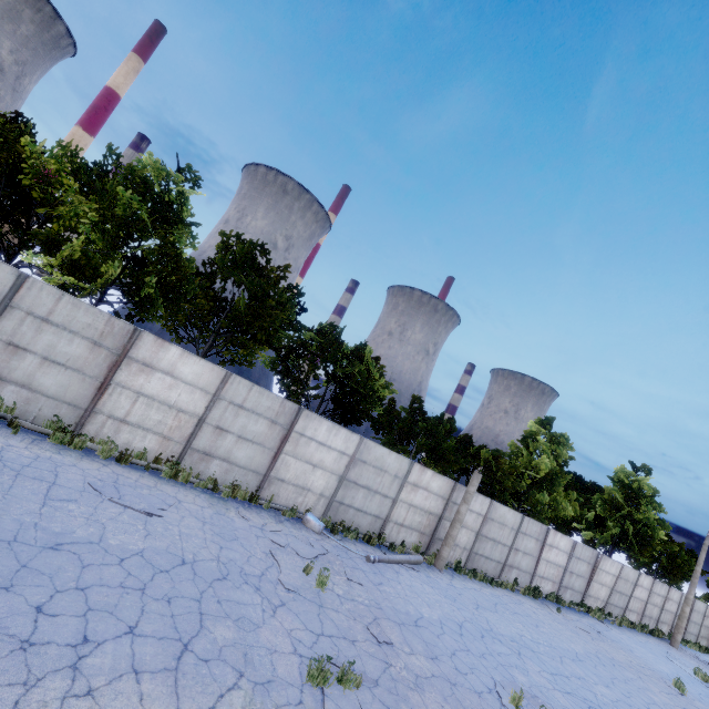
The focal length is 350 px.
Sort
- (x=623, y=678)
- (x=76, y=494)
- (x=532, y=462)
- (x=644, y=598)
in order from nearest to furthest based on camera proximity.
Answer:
(x=76, y=494) < (x=623, y=678) < (x=532, y=462) < (x=644, y=598)

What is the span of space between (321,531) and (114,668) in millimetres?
8658

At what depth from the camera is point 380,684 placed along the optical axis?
6922 millimetres

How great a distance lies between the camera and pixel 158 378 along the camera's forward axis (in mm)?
11438

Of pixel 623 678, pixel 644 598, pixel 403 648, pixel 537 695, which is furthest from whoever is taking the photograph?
pixel 644 598

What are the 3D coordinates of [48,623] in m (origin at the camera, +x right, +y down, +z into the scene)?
(-4.18, 3.67, 4.84)

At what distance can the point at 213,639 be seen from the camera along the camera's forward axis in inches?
234

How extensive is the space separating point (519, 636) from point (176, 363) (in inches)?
612

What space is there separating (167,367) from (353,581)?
28.9 ft

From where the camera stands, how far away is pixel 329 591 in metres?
9.38

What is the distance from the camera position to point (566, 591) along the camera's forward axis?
22234 millimetres

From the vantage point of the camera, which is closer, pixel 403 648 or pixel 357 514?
pixel 403 648

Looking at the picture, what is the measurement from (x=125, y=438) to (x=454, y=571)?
50.2 ft

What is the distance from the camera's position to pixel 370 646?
26.0 feet

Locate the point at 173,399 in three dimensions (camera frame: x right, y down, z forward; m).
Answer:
(-5.96, 1.48, 11.67)

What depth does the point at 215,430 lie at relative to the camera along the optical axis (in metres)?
12.3

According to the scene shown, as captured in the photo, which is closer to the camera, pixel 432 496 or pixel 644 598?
pixel 432 496

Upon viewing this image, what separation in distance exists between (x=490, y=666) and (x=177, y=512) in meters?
9.50

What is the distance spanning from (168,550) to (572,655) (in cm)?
1580

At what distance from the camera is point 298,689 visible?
19.1ft

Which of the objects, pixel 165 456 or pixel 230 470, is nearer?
pixel 165 456

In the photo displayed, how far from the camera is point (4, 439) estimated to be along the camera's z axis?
8.68 metres

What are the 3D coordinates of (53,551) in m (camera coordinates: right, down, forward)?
(-5.17, 3.38, 6.09)
